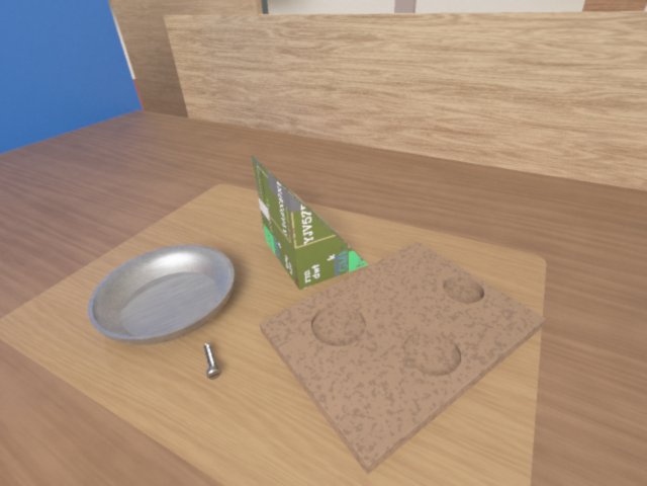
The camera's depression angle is 35 deg.
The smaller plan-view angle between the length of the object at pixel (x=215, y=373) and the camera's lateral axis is 65 deg.
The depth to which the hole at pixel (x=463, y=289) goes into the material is 1 centimetre.
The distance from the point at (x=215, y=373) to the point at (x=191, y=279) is 13 centimetres.
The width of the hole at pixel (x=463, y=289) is 4 centimetres.
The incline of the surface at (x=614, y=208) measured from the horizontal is 0 deg.
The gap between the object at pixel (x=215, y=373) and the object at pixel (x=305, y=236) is 10 centimetres.
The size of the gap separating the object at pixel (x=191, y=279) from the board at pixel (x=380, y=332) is 4 centimetres.
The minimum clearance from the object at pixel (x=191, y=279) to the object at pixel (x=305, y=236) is 5 centimetres.
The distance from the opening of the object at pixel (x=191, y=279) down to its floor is 2 centimetres.
